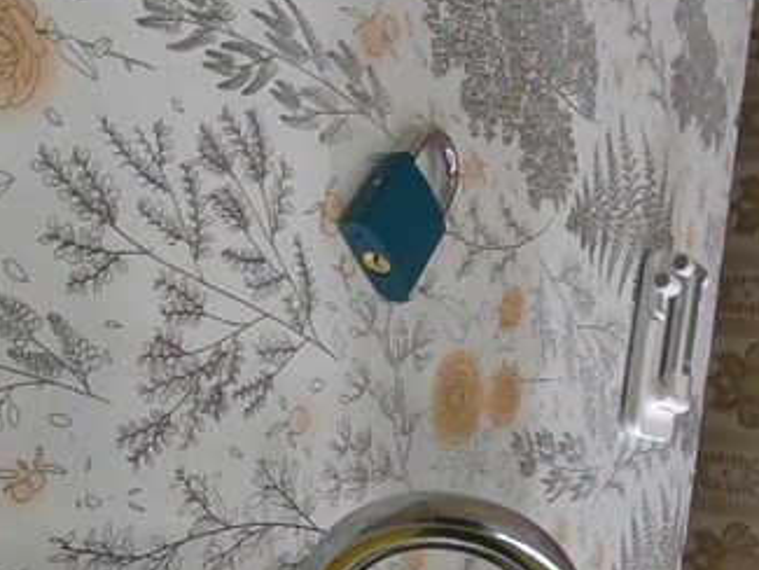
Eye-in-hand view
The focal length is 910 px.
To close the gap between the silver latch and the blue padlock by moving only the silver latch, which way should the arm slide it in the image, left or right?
left

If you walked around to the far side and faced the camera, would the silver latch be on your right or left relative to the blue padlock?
left

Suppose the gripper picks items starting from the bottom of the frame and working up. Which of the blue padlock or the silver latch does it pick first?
the silver latch

